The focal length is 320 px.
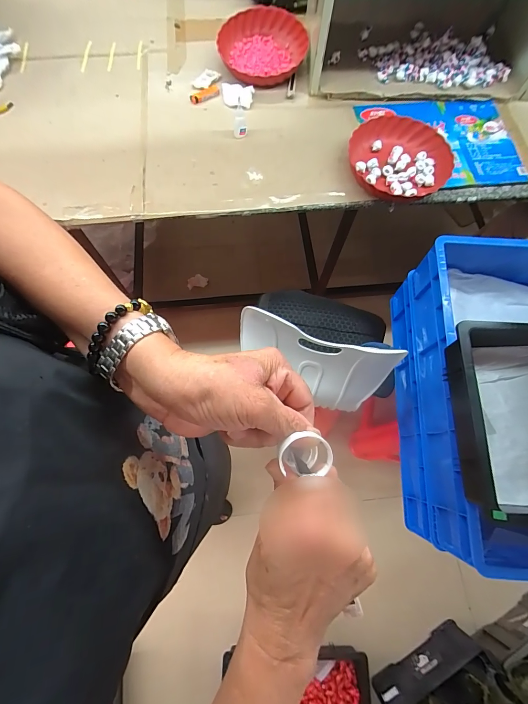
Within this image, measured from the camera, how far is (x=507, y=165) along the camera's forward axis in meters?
0.809

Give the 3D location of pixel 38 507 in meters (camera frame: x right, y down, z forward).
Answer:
(-0.111, 0.077, 0.156)

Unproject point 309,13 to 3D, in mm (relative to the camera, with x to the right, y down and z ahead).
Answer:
(141, -1049, 979)

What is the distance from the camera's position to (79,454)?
19.4 cm

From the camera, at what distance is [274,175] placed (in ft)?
2.563

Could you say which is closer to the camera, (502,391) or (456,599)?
(502,391)

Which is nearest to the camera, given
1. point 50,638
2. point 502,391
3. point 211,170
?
point 50,638

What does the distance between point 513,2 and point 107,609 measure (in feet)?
4.983

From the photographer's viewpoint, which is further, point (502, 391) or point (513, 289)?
point (513, 289)

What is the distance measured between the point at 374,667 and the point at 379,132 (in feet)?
5.234

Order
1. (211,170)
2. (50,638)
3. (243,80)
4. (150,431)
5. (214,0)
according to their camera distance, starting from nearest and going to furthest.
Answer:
(50,638), (150,431), (211,170), (243,80), (214,0)

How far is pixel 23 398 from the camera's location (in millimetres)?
169

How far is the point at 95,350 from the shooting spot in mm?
215

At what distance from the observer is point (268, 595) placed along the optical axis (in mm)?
206

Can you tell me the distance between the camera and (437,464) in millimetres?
658

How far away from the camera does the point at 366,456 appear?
1173 millimetres

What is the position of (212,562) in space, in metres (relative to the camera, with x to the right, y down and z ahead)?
(-0.183, 0.750, 1.128)

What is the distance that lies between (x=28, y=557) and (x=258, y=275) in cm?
159.8

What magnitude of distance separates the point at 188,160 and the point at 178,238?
77.1 centimetres

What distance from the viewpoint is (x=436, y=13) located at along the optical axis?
35.54 inches

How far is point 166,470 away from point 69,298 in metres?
0.162

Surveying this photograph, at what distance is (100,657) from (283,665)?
0.111 metres

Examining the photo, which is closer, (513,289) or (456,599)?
(513,289)
